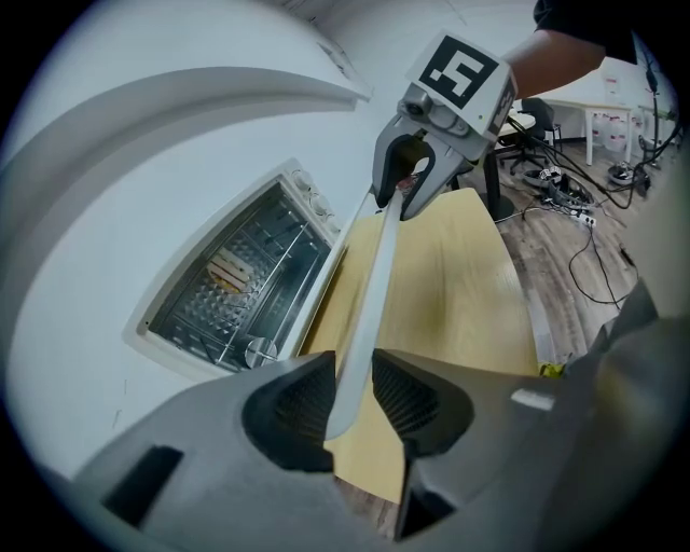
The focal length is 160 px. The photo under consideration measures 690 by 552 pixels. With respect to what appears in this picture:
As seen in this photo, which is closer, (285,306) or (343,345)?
(343,345)

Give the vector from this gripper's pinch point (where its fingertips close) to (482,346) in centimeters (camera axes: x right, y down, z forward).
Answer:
(15.4, 3.5, 4.6)

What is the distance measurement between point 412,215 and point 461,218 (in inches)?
8.46

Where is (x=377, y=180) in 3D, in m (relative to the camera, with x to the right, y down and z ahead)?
(0.036, -0.119, 0.190)

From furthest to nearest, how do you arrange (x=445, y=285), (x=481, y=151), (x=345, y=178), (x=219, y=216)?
1. (x=345, y=178)
2. (x=445, y=285)
3. (x=219, y=216)
4. (x=481, y=151)

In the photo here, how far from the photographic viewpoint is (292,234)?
1.299 feet

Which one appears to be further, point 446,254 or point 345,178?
point 345,178

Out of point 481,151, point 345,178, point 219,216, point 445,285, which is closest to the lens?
point 481,151

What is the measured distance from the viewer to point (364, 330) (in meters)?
0.12

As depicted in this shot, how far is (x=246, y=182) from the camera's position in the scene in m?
0.47

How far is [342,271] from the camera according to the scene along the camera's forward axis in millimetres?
408

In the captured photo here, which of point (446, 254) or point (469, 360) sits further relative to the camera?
point (446, 254)

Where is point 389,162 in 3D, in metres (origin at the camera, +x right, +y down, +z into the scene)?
(0.049, -0.137, 0.173)

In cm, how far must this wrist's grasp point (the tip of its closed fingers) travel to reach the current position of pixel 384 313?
16.5

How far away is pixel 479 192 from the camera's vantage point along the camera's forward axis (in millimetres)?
1387

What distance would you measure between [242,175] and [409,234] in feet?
1.91

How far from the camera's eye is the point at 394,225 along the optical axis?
16.8 cm

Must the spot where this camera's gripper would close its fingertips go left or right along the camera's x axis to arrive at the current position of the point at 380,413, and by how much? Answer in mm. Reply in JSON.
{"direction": "right", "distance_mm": 30}

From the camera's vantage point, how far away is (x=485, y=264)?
0.711 ft

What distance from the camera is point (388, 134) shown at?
15.8 centimetres

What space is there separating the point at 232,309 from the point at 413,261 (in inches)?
18.59

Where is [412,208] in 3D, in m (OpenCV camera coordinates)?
(0.074, -0.077, 0.177)

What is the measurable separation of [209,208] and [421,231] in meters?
0.58

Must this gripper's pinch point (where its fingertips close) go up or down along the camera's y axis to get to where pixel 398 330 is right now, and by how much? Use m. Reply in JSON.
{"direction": "down", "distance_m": 0.032}

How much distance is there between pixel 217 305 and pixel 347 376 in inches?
16.86

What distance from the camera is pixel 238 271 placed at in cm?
31.8

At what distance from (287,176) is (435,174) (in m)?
0.27
